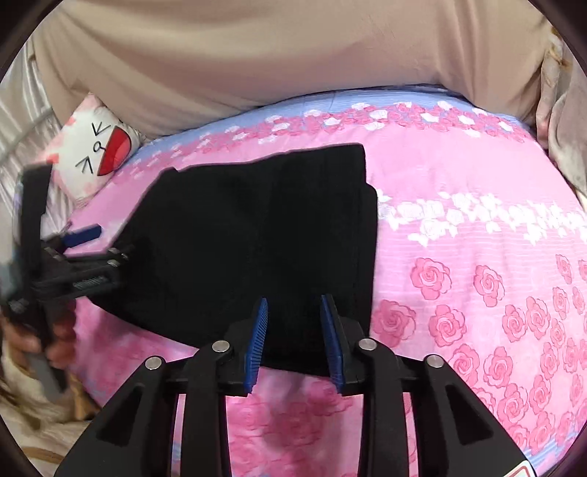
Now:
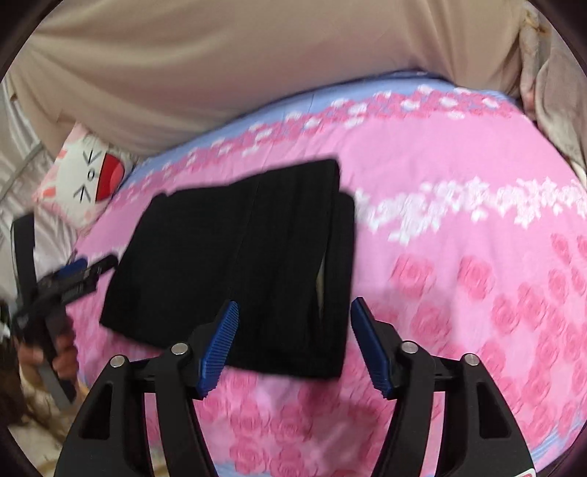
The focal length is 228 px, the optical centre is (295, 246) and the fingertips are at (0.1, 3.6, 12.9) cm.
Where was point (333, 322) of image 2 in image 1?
[360, 315]
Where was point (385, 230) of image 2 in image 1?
[405, 230]
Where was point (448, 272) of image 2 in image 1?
[464, 278]
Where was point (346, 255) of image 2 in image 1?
[371, 248]
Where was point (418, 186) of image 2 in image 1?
[436, 194]
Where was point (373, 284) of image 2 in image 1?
[393, 281]
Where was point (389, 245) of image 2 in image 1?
[408, 245]
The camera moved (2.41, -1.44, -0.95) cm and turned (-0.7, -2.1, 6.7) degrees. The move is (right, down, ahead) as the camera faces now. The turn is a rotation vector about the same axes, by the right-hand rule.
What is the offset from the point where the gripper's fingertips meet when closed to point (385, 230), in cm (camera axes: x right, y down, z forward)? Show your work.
In image 1: (405, 230)
Lens distortion: too large to triangulate
Depth by eye ≈ 20.8 cm
Right of the camera ≈ 8.7 cm
Down from the camera ≈ -1.5 cm
Offset = (right, down, depth) - fingertips = (8.7, -1.5, 20.8) - (0.1, 3.6, 12.9) = (8.6, -5.1, 7.9) cm
If I closed now, would that point be between the fingertips? no
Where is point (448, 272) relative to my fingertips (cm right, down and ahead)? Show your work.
In image 1: (464, 278)
Lens distortion: too large to triangulate
Depth by eye ≈ 16.1 cm
Right of the camera ≈ 13.1 cm
Down from the camera ≈ 2.2 cm
Offset = (right, down, depth) - fingertips = (13.1, 2.2, 16.1) - (0.1, 3.6, 12.9) = (13.0, -1.4, 3.2) cm
If I closed now, would that point be between the fingertips? no
